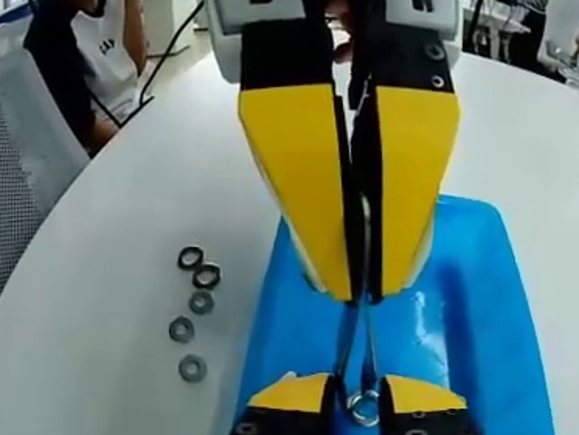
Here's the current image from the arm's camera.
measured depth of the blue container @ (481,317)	15.1 cm
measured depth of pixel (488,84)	46.1 cm
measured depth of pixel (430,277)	19.1 cm
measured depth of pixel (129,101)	75.9 cm
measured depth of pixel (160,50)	293.2 cm
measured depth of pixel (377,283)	6.8 cm
